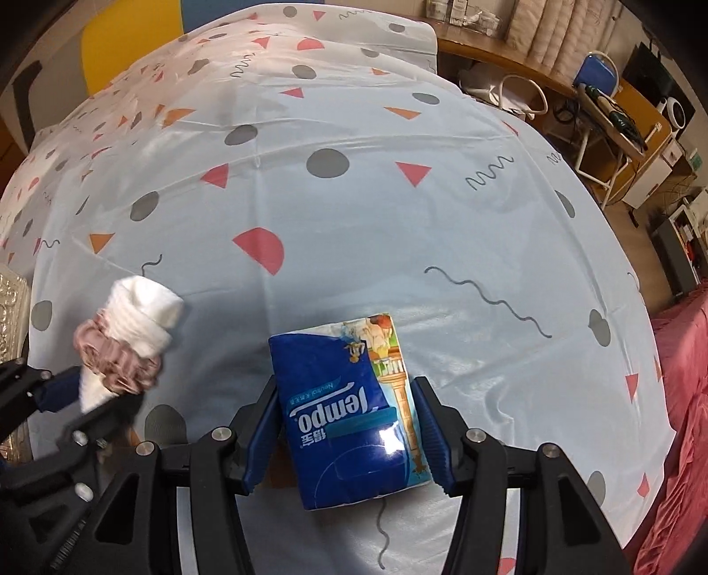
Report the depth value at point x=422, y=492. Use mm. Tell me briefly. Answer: I'd estimate 105 millimeters.
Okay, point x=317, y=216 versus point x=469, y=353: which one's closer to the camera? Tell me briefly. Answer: Point x=469, y=353.
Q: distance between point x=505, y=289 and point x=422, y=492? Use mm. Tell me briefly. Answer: ~122 millimeters
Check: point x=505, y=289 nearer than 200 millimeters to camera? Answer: Yes.
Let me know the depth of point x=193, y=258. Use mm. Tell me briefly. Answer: 147 millimeters or so.
